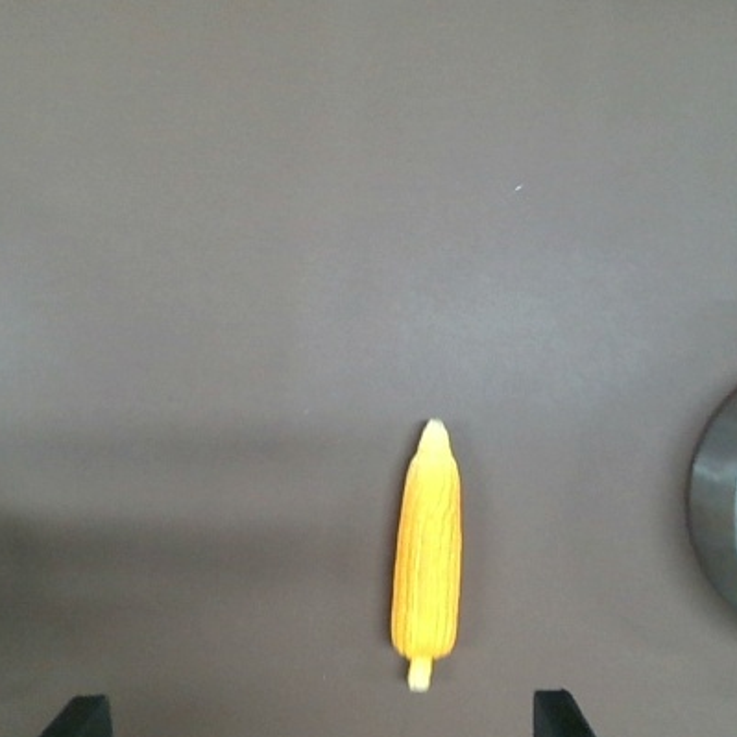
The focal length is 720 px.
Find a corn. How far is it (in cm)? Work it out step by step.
Pixel: (427, 579)
Edges: (420, 691), (436, 420)
Size in pixels = sqrt((436 - 420)^2 + (691 - 420)^2) = 271 px
True size ≈ 20.9 cm
Distance from the camera = focal length * true size / size in pixels = 720 * 20.9 / 271 = 55.5 cm
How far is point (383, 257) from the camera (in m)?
0.549
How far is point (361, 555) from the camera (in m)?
0.570
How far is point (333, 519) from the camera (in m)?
0.568
